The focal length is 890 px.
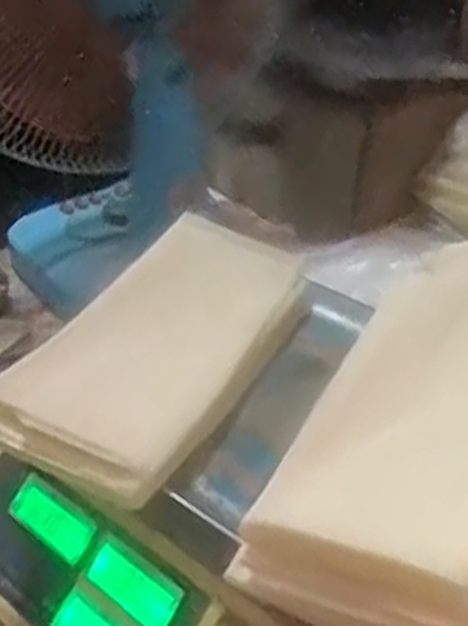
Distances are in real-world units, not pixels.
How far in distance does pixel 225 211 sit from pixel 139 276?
16.16 inches

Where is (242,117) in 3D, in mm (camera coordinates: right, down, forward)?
(11, -238, 1072)

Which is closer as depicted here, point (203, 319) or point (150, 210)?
point (203, 319)

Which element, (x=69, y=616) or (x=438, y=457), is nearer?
(x=438, y=457)

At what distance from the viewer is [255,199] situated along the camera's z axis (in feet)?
3.678

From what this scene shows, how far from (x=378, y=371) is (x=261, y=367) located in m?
0.109

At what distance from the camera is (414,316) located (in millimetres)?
545

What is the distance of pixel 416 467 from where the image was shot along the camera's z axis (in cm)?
46.8

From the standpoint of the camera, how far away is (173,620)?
0.510m

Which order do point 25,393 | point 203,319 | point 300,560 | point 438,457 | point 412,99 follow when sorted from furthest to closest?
point 412,99 > point 203,319 > point 25,393 > point 438,457 > point 300,560

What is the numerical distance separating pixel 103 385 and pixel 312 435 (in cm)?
14.0

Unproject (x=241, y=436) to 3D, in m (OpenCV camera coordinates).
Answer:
(0.004, 0.076, 0.571)

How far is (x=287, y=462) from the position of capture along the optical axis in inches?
18.82

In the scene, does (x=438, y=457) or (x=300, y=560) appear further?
(x=438, y=457)

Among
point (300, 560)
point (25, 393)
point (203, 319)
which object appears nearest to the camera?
point (300, 560)

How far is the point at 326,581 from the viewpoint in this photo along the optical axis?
41.9cm

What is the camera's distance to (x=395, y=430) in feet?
1.600

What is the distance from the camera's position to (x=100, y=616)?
0.524 metres

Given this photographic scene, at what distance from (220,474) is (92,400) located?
0.289 ft

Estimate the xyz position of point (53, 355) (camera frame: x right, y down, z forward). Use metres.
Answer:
(-0.115, 0.027, 0.570)

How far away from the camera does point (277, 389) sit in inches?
24.12

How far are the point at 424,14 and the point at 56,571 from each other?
909mm

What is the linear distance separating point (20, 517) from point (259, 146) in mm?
648
